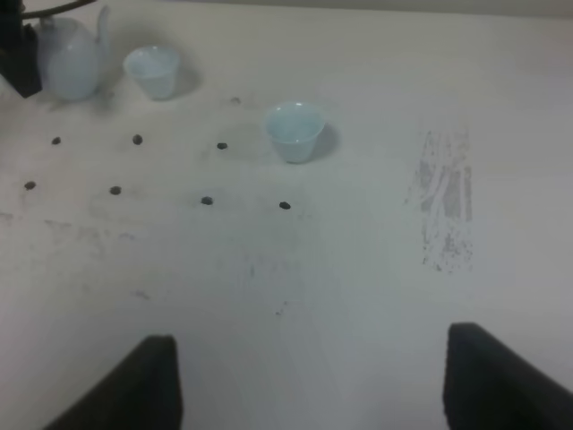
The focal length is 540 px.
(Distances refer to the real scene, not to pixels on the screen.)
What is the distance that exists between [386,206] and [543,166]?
153 millimetres

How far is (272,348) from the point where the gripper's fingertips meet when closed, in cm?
28.7

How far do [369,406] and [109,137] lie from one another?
37.8 cm

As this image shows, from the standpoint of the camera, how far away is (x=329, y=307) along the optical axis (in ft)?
1.373

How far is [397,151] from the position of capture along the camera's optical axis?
0.530 meters

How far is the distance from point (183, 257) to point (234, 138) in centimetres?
15.4

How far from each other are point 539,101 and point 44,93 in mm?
541

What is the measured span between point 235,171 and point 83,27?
0.754 feet

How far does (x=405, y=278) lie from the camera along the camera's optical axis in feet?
1.419

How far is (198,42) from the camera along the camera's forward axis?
0.683m

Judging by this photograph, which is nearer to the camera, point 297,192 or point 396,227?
point 396,227

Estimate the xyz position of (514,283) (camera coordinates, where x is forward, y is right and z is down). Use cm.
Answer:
(42.3, 17.4, 5.2)

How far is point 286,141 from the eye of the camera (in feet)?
1.605

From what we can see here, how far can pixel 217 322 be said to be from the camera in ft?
1.369

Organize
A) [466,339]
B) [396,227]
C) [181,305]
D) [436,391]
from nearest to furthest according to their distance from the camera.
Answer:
[466,339] → [436,391] → [181,305] → [396,227]

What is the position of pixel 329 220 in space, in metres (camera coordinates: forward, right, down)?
(0.477, 0.035, 0.004)

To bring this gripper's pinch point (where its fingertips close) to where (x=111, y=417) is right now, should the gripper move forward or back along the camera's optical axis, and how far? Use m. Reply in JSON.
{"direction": "back", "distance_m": 0.035}

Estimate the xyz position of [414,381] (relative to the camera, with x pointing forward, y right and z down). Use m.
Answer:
(0.376, 0.086, 0.113)

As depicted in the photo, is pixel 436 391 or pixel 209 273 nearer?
pixel 436 391

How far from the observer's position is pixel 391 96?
0.588m

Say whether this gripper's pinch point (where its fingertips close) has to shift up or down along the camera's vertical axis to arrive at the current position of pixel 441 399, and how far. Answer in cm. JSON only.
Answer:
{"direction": "down", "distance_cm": 9.3}

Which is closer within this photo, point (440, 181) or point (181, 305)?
point (181, 305)

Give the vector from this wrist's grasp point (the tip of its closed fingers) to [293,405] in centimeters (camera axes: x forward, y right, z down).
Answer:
(25.0, 0.1, 9.8)

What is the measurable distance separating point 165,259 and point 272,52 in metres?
0.318

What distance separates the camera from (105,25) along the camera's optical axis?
61.3 cm

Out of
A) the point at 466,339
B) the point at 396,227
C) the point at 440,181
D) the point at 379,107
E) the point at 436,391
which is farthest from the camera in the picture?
the point at 379,107

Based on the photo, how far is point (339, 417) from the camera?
363mm
